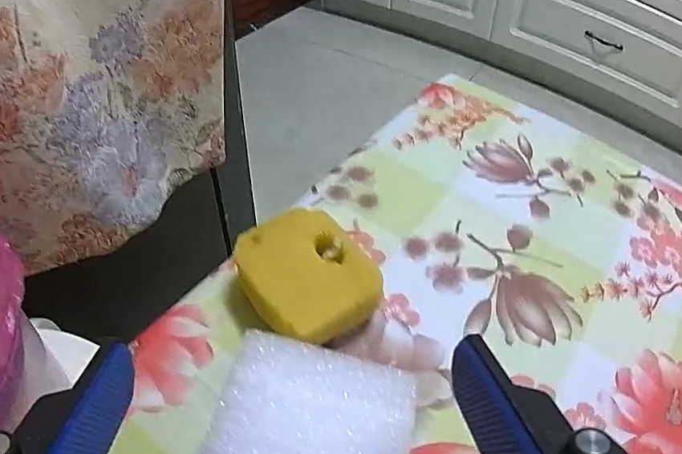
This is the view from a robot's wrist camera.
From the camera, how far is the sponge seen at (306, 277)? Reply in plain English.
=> Approximately 8.8 in.
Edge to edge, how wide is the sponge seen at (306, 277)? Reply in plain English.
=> Something like 2.2 in.
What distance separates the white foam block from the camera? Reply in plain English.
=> Depth: 5.5 in.
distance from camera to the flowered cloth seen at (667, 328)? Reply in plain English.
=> Its depth is about 8.6 in.
